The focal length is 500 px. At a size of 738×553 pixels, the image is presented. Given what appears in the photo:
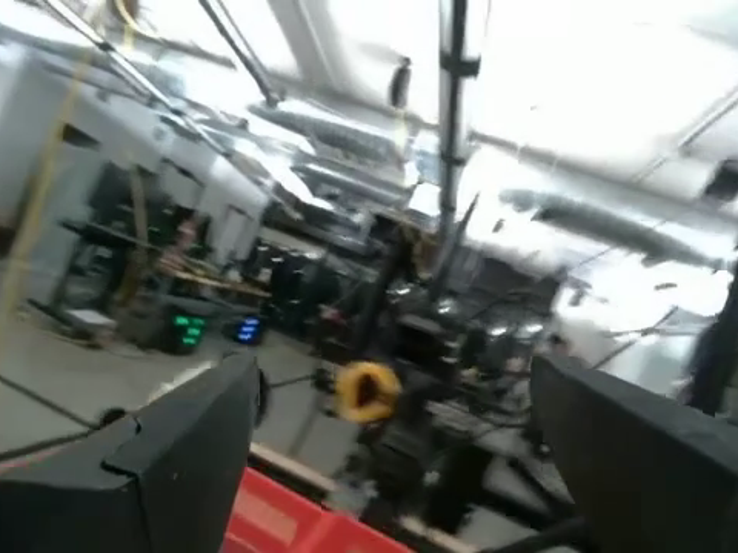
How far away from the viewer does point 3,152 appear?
199.49 inches

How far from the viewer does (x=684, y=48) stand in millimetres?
2968

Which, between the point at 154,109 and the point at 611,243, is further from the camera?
the point at 154,109

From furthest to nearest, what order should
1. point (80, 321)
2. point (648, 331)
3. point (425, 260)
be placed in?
1. point (648, 331)
2. point (80, 321)
3. point (425, 260)

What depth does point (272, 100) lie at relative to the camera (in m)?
4.943

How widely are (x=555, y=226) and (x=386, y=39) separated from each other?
231.3 centimetres

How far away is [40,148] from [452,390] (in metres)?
6.170

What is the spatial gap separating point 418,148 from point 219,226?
92.42 inches

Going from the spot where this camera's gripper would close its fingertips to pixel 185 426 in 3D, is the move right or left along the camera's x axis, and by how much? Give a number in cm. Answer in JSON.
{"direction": "left", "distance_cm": 3.2}

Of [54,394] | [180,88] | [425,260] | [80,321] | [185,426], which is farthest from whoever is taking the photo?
[180,88]

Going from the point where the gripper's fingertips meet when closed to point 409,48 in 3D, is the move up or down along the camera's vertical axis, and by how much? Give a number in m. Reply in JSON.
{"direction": "up", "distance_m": 1.729}

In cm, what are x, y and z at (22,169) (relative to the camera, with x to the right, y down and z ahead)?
(-372.0, -114.7, 516.6)

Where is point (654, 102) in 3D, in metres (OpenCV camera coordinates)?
(1.923, -1.178, 3.419)

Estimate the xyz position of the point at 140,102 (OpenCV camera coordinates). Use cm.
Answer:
(-248.7, -190.0, 531.7)

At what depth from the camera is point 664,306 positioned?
4.599 metres

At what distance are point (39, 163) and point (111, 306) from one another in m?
2.018

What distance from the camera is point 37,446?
2264mm

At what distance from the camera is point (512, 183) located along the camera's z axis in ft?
15.575

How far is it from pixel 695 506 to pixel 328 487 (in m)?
0.872

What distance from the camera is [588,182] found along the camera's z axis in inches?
175.34

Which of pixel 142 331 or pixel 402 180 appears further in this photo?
pixel 402 180

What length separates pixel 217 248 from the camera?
549.0cm

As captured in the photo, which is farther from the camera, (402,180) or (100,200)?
(402,180)

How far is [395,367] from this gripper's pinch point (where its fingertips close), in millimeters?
447

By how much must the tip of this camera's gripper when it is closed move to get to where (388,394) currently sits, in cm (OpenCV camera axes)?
(1.2, 9.3, 36.8)

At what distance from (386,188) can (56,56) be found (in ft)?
12.360

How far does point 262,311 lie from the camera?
5545 mm
